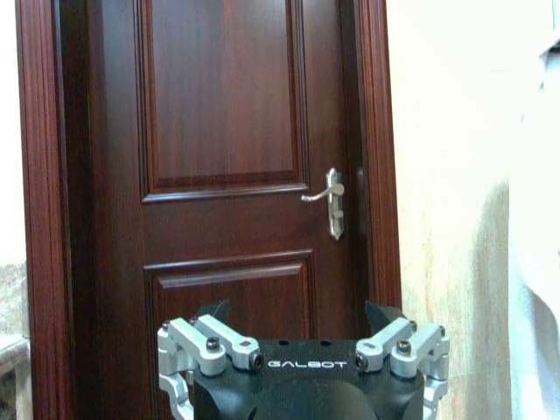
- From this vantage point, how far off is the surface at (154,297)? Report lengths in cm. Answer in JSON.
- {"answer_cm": 72.5}
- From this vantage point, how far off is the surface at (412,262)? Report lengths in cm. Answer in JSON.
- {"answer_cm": 71.8}
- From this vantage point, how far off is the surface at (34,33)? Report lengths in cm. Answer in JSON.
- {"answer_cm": 60.4}
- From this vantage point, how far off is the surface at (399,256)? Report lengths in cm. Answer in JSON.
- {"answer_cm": 69.4}
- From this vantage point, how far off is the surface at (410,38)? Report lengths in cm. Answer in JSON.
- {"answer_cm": 73.6}
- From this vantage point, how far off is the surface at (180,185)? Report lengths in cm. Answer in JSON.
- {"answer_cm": 74.2}
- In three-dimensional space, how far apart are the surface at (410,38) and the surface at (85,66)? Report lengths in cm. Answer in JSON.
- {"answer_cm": 82.0}
